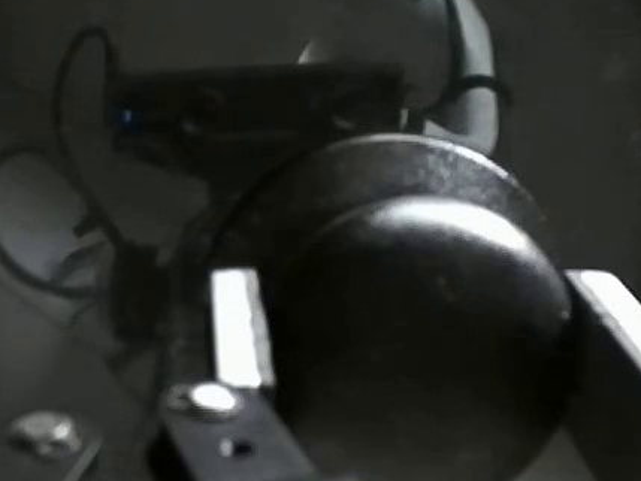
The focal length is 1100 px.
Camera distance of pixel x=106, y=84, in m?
0.211 meters, roughly.
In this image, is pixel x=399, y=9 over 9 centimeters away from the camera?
yes
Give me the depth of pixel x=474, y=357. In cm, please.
Around 16.5 centimeters.
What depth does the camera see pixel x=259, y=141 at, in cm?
21.6 centimeters or so.
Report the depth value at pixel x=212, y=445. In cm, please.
Roughly 11.8 centimeters.
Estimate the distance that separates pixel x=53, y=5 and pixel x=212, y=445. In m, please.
~0.118 meters
